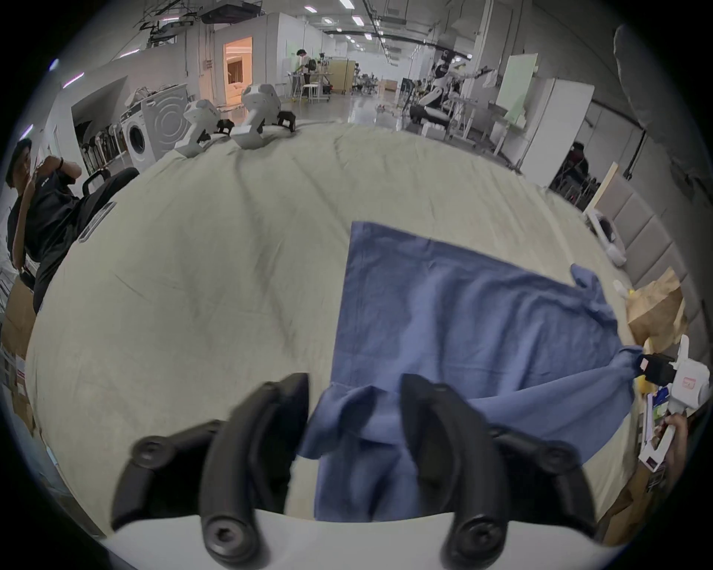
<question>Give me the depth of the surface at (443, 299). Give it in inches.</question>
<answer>8 in</answer>
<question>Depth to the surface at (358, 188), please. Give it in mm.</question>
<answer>319 mm</answer>
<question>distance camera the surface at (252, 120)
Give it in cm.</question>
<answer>40 cm</answer>
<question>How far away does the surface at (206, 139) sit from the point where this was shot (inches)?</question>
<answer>18 in</answer>
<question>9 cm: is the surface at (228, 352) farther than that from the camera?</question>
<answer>yes</answer>
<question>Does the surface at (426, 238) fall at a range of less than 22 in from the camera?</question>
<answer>yes</answer>
